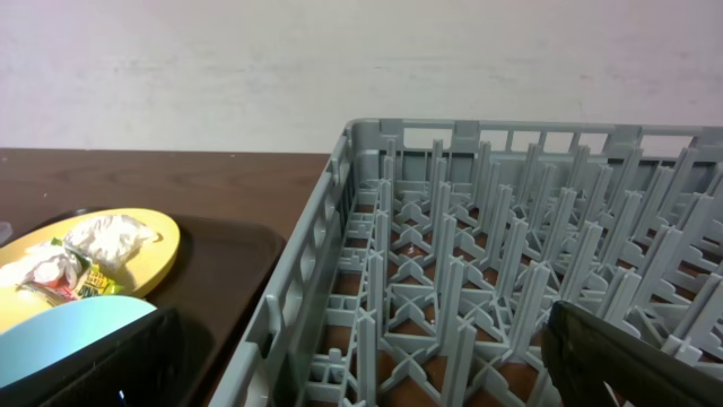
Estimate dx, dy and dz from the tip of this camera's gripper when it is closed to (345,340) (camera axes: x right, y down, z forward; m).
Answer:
(-0.010, 0.077, 0.201)

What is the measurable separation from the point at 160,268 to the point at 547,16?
1.889 feet

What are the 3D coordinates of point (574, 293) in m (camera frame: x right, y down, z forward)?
(0.178, 0.075, 0.300)

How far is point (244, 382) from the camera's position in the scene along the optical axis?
0.165 meters

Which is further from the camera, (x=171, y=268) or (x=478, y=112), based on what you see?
(x=478, y=112)

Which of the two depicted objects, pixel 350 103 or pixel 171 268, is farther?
pixel 350 103

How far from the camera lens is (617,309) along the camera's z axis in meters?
0.236

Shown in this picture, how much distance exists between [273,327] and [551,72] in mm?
535

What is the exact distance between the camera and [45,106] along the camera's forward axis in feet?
2.090

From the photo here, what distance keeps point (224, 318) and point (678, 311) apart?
378mm

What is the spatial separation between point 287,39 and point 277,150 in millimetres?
182

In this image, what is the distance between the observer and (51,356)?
243mm

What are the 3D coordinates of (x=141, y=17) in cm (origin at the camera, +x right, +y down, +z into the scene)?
(-32.8, -27.9, 55.1)

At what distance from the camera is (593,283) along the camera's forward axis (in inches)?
12.77

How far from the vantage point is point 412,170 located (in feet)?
1.609

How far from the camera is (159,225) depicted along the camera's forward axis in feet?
1.345

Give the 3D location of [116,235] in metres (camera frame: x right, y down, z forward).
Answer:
(-0.252, 0.035, 0.380)

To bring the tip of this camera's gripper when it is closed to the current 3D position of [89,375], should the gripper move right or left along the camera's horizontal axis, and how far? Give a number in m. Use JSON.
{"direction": "left", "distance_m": 0.046}

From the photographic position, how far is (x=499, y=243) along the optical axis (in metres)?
0.348

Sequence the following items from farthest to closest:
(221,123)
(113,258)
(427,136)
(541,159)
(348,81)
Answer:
(221,123)
(348,81)
(427,136)
(541,159)
(113,258)

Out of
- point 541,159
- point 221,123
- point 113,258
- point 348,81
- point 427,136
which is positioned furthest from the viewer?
point 221,123

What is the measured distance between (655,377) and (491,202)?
347mm

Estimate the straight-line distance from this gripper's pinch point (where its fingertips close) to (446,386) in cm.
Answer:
15.2

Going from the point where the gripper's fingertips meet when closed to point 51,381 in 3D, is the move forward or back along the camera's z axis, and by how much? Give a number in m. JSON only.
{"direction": "back", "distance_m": 0.037}

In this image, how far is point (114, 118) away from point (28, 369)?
0.519m

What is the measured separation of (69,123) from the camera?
650 millimetres

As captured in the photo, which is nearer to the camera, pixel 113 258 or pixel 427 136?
pixel 113 258
